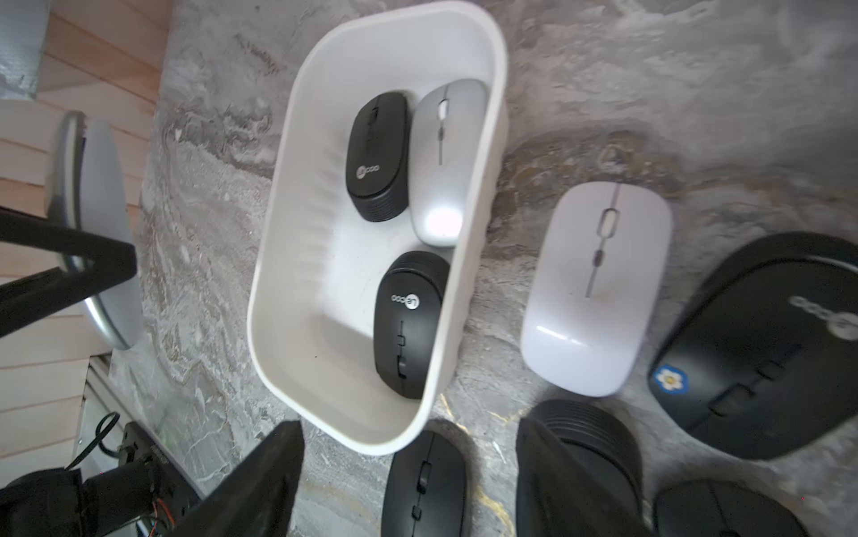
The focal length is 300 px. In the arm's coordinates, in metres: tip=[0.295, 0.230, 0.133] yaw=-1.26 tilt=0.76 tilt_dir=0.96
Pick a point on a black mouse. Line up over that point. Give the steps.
Black mouse: pixel (755, 372)
Going straight down, the gripper lands at: (504, 365)
Error right in the picture ~ 0.110 m
Error up in the picture ~ 0.013 m, after correcting for the viewing angle (in raw pixels, the point is below the landing spot)
Picture right, in the arm's axes = (cos(yaw), sin(yaw)) = (cos(-1.26), sin(-1.26)) = (0.306, -0.952)
Picture up, in the arm's axes = (-sin(yaw), cos(yaw)) = (0.952, 0.306)
Move = error right * picture right + error up * picture up = 0.110 * (0.306, -0.952) + 0.013 * (0.952, 0.306) = (0.046, -0.101) m
Goal = tip + move = (0.295, 0.230) + (0.046, -0.101) = (0.341, 0.129) m
Distance to move = sqrt(0.046**2 + (-0.101)**2) = 0.111 m
Already lined up (within 0.02 m)? 0.111 >= 0.02, so no
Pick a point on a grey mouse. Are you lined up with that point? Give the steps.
Grey mouse: pixel (451, 110)
Going straight down, the gripper lands at: (504, 365)
Error right in the picture ~ -0.025 m
Error up in the picture ~ 0.162 m
Picture right, in the arm's axes = (cos(yaw), sin(yaw)) = (cos(-1.26), sin(-1.26)) = (0.306, -0.952)
Picture up, in the arm's axes = (-sin(yaw), cos(yaw)) = (0.952, 0.306)
Move = error right * picture right + error up * picture up = -0.025 * (0.306, -0.952) + 0.162 * (0.952, 0.306) = (0.147, 0.073) m
Goal = tip + move = (0.295, 0.230) + (0.147, 0.073) = (0.442, 0.303) m
Distance to move = sqrt(0.147**2 + 0.073**2) = 0.164 m
Lined up (within 0.02 m)? 0.164 >= 0.02, so no
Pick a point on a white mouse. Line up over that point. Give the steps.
White mouse: pixel (603, 256)
Going straight down, the gripper lands at: (504, 365)
Error right in the picture ~ 0.059 m
Error up in the picture ~ 0.062 m
Picture right, in the arm's axes = (cos(yaw), sin(yaw)) = (cos(-1.26), sin(-1.26)) = (0.306, -0.952)
Picture up, in the arm's axes = (-sin(yaw), cos(yaw)) = (0.952, 0.306)
Move = error right * picture right + error up * picture up = 0.059 * (0.306, -0.952) + 0.062 * (0.952, 0.306) = (0.077, -0.037) m
Goal = tip + move = (0.295, 0.230) + (0.077, -0.037) = (0.372, 0.193) m
Distance to move = sqrt(0.077**2 + (-0.037)**2) = 0.085 m
Already lined up (within 0.02 m)? 0.085 >= 0.02, so no
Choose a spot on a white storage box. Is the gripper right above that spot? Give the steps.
White storage box: pixel (326, 254)
Going straight down, the gripper lands at: (504, 365)
Error right in the picture ~ -0.155 m
Error up in the picture ~ 0.079 m
Picture right, in the arm's axes = (cos(yaw), sin(yaw)) = (cos(-1.26), sin(-1.26)) = (0.306, -0.952)
Picture up, in the arm's axes = (-sin(yaw), cos(yaw)) = (0.952, 0.306)
Move = error right * picture right + error up * picture up = -0.155 * (0.306, -0.952) + 0.079 * (0.952, 0.306) = (0.028, 0.172) m
Goal = tip + move = (0.295, 0.230) + (0.028, 0.172) = (0.323, 0.402) m
Distance to move = sqrt(0.028**2 + 0.172**2) = 0.174 m
Lined up (within 0.02 m)? 0.174 >= 0.02, so no
